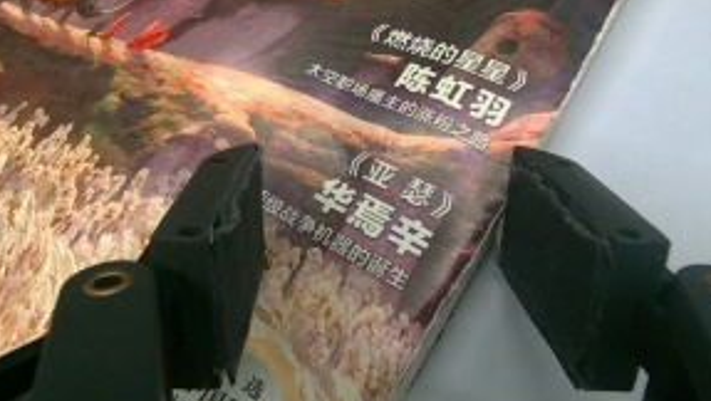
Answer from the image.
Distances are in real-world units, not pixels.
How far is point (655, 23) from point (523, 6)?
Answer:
4.3cm.
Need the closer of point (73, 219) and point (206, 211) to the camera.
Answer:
Point (206, 211).
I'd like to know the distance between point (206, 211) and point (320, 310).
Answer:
2.9cm.
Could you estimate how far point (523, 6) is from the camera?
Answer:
12.0cm.
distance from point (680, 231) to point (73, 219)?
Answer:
12.3cm.
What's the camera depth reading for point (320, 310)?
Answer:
9.2cm.
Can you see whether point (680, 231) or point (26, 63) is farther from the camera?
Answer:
Point (26, 63).
